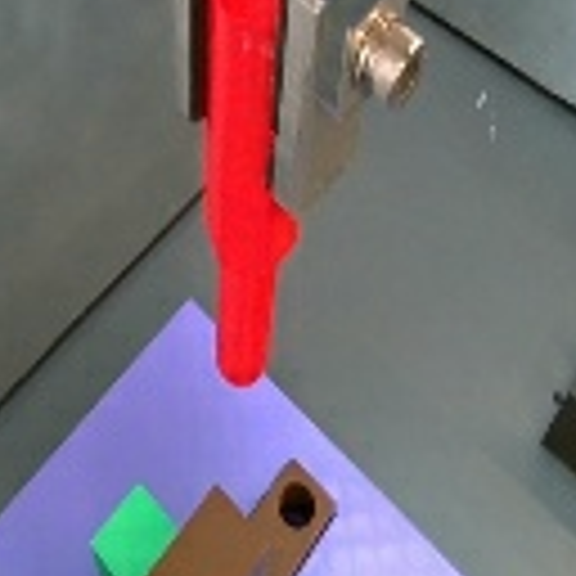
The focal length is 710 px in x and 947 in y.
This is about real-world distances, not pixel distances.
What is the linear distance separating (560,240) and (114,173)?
13.22 inches

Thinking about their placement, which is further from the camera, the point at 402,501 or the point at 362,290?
the point at 362,290

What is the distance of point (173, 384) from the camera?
1.339ft

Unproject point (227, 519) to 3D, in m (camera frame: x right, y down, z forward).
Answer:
(-0.025, 0.072, 0.291)

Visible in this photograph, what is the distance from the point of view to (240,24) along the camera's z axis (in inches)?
5.26

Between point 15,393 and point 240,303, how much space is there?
0.324 meters

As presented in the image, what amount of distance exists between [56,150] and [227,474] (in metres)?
0.208

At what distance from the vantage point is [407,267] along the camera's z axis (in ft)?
1.741

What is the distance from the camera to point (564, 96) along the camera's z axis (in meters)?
0.618

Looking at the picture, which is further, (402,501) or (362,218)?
(362,218)

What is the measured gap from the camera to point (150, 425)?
15.54 inches

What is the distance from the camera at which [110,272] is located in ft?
1.622

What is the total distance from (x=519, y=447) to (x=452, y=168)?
186 mm

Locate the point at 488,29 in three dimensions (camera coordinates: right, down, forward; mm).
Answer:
(176, -173, 642)

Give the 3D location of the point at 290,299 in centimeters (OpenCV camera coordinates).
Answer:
(0.1, 0.6, 51.0)

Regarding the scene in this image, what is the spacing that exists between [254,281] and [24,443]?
1.041 feet

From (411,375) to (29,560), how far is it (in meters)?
0.262

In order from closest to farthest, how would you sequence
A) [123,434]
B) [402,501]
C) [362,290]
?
1. [123,434]
2. [402,501]
3. [362,290]

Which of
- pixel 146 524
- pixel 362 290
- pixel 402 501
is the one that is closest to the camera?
pixel 146 524

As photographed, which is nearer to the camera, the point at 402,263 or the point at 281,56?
the point at 281,56

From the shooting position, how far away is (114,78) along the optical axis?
49.3 cm

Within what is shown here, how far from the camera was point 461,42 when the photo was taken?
655 mm

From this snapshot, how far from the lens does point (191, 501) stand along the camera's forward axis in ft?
1.235
